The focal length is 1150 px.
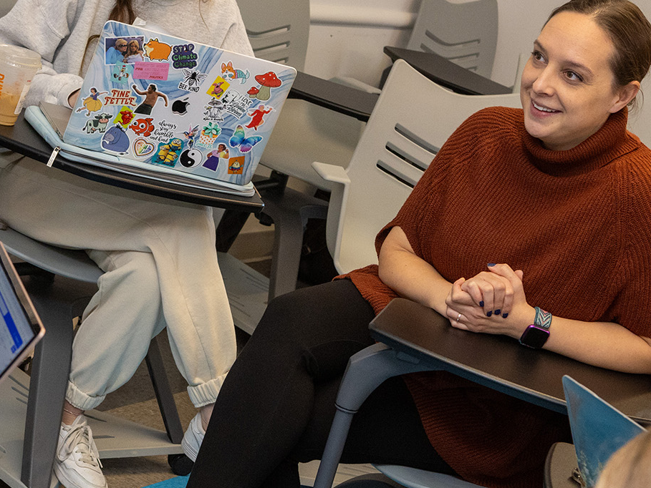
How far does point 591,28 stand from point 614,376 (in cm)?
60

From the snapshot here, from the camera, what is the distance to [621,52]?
6.75ft

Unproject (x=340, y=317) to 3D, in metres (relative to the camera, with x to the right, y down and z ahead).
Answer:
(0.03, 0.13, 2.09)

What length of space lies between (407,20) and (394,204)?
6.75ft

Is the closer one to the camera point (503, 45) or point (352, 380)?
point (352, 380)

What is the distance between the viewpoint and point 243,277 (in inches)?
143

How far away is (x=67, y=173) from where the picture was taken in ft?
7.88

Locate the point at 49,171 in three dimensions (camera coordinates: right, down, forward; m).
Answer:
(-0.58, -0.15, 2.38)

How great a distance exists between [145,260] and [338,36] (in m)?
2.35

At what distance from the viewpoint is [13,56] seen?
7.58 feet

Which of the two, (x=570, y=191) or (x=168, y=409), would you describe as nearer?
(x=570, y=191)

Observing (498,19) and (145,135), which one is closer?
(145,135)

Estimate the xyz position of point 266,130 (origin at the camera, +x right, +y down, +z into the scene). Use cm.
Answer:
(-11, -21, 220)

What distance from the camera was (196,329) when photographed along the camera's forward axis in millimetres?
2431

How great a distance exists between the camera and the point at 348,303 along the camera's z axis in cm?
213

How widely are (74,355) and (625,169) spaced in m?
1.15

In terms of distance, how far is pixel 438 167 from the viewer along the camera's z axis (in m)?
2.29

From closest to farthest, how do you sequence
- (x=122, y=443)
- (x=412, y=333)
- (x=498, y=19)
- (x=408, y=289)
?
(x=412, y=333) → (x=408, y=289) → (x=122, y=443) → (x=498, y=19)

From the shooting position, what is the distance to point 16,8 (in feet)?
8.29

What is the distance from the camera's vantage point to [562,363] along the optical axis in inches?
75.2

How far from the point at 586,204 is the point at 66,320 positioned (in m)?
1.09

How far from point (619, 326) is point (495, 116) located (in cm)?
48

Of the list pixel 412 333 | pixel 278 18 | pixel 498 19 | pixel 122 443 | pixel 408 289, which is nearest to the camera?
pixel 412 333
